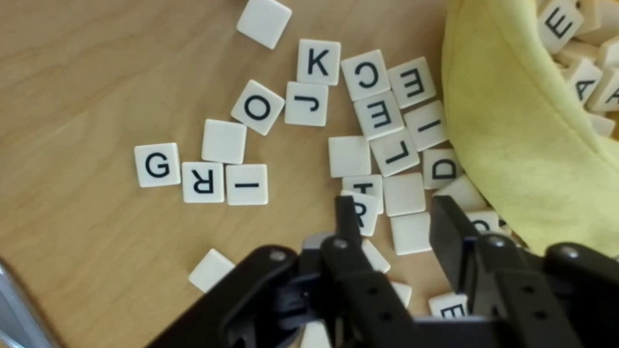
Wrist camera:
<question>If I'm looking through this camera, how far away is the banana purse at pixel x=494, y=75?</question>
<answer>15.8 centimeters</answer>
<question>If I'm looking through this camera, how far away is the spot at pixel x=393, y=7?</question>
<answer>19.2 centimeters</answer>
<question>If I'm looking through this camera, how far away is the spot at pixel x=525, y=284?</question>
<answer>9.7 centimeters</answer>
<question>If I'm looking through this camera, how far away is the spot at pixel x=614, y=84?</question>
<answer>17.8 centimeters</answer>
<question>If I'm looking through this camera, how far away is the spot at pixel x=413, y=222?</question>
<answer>20.4 centimeters</answer>
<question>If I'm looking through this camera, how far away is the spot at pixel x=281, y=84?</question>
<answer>19.7 centimeters</answer>
